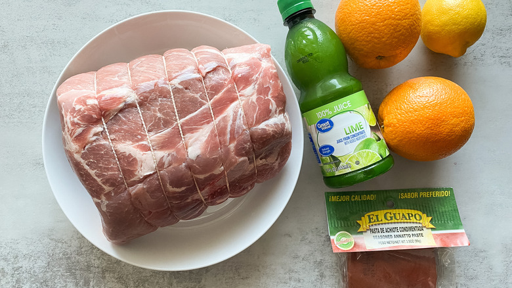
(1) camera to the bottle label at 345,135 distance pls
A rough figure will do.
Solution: ~16 inches
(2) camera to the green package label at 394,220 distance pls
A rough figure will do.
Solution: ~18 inches
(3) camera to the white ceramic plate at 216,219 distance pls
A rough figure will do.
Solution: ~17 inches
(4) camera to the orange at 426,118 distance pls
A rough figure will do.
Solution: ~16 inches
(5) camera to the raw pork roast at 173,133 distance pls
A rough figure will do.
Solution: ~14 inches
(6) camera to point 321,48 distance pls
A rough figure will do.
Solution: ~16 inches
